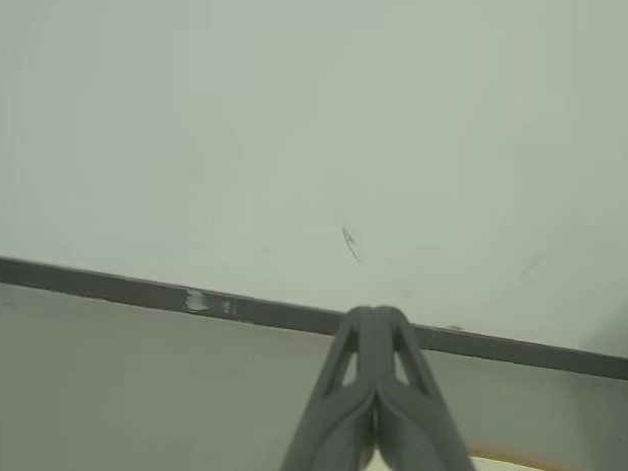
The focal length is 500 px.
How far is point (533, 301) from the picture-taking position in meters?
0.677

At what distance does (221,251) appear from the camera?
0.683 meters

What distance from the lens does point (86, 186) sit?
646 mm

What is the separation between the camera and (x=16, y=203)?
2.202 ft

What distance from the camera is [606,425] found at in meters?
0.664

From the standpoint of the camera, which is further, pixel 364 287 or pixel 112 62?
pixel 364 287

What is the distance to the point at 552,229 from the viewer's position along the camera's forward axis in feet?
1.979

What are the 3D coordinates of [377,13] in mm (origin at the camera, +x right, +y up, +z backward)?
(62, 217, -486)

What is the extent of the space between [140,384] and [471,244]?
0.454 meters

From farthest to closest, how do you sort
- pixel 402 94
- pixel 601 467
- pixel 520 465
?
1. pixel 601 467
2. pixel 402 94
3. pixel 520 465

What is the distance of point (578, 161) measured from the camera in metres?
0.546

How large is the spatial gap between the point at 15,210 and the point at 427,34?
552 millimetres

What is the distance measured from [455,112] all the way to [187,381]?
1.515 ft

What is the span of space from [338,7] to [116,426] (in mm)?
514

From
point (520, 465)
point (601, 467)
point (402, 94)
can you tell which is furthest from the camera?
point (601, 467)

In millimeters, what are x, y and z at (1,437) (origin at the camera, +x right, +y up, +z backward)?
(-334, -217, -561)

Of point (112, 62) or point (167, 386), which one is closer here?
point (112, 62)

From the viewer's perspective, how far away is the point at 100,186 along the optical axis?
2.111 ft

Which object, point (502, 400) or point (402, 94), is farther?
point (502, 400)

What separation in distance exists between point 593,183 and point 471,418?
0.349 meters

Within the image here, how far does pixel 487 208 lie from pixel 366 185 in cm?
15.4

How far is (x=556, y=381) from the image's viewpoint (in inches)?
28.43

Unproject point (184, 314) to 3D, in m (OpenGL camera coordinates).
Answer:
(-0.183, -0.115, -0.741)
